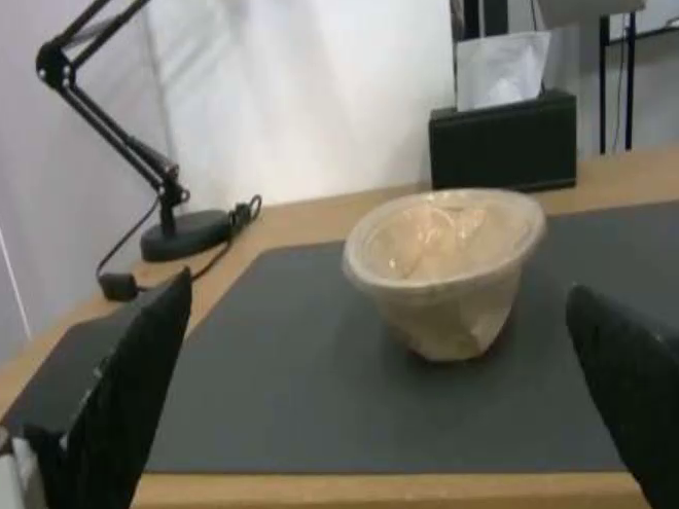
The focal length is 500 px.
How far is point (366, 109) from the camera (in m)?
0.87
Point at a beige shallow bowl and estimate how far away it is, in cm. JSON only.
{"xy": [439, 256], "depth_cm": 45.8}
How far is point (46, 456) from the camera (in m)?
0.08
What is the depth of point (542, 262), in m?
0.50
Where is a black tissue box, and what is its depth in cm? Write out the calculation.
Location: (514, 145)
Edges: (430, 146), (576, 139)
Span in the image = √((576 − 430)² + (146 − 139)²) = 146 px
Actual span ≈ 19.4 cm
Distance from the camera = focal length × actual span ÷ span in the image = 500 × 19.4 ÷ 146 = 66.4 cm
